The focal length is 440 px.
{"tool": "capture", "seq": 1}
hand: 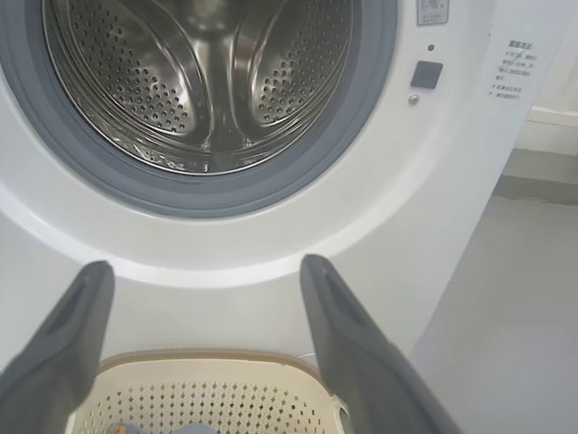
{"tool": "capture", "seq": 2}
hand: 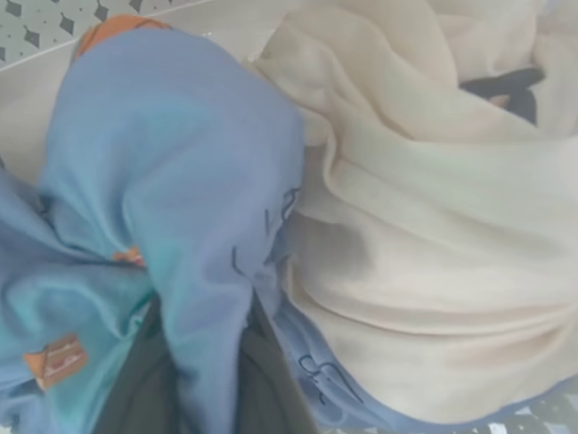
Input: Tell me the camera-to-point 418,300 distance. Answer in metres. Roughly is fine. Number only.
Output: 0.11
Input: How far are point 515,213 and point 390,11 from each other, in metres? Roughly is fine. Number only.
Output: 0.05
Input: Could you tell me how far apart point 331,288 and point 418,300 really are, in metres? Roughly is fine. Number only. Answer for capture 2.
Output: 0.02
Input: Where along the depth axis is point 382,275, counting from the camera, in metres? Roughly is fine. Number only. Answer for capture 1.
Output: 0.48
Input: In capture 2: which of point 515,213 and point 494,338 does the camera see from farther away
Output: point 494,338
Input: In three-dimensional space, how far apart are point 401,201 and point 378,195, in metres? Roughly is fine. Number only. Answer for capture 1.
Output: 0.02
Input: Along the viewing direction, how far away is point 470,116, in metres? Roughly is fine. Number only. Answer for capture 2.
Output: 0.10
